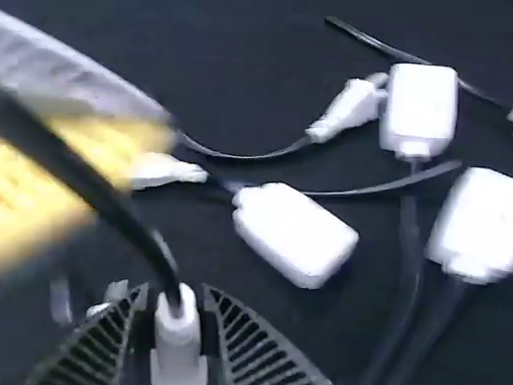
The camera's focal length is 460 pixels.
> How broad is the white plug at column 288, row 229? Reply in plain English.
About 1.4 inches.
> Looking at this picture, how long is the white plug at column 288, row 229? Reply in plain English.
I'd put the white plug at column 288, row 229 at 2.4 inches.
